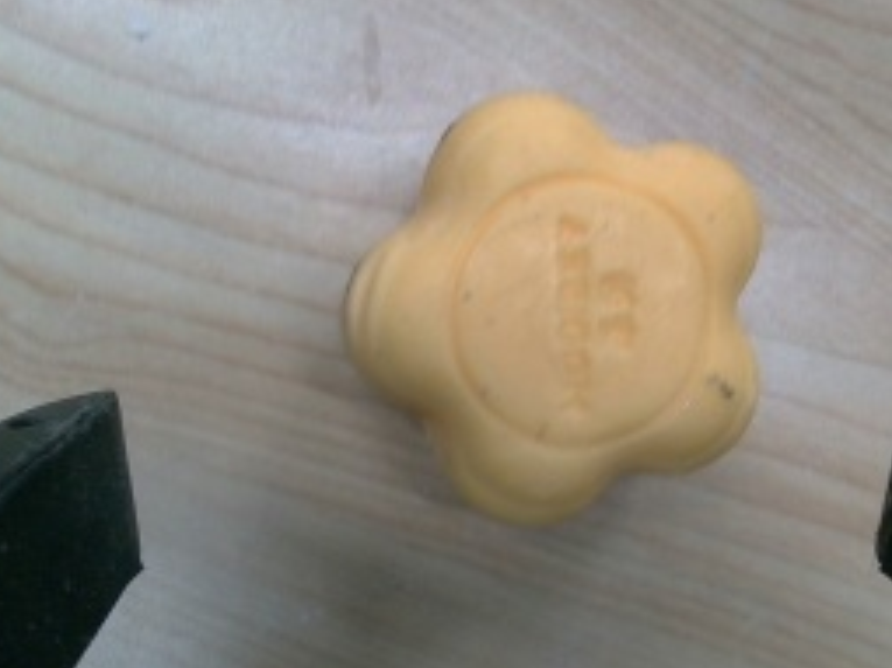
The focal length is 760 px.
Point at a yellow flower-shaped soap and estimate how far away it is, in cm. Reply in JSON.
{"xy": [543, 330], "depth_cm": 10.5}
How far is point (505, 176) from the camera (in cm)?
10.5
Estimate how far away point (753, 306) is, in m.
0.14
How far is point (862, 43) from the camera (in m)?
0.14
